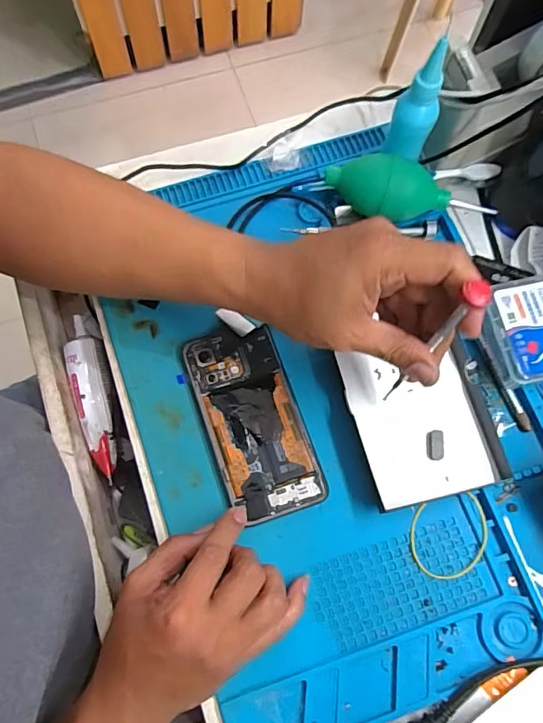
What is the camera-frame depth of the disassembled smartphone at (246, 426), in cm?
38.8
